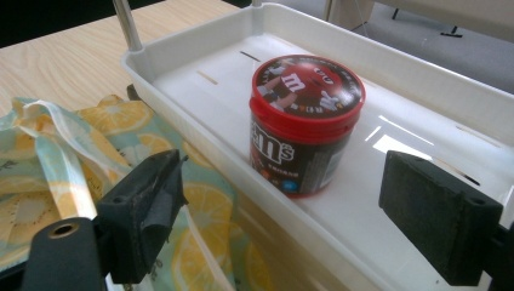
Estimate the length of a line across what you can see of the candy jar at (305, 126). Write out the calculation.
Real size ≈ 6.0 cm
Edges: (249, 100), (345, 145)
Apparent size = √((345 − 249)² + (145 − 100)²) = 106 px
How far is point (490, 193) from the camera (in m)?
0.19
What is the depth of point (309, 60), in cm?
16.6
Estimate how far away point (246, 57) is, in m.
0.31
